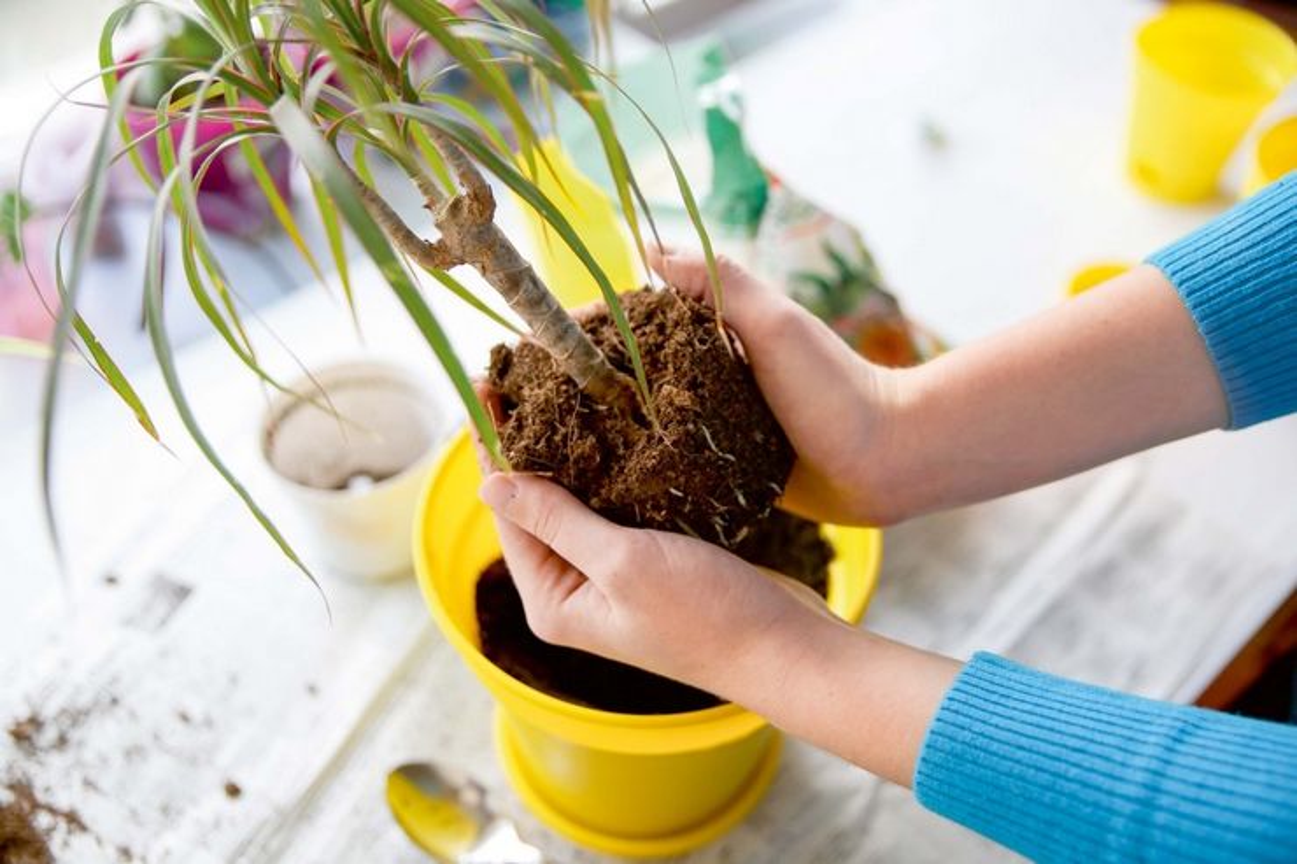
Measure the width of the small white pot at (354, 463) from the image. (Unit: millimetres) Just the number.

105

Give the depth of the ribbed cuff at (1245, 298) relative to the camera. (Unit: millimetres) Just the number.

631

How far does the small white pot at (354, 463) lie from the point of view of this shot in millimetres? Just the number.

796

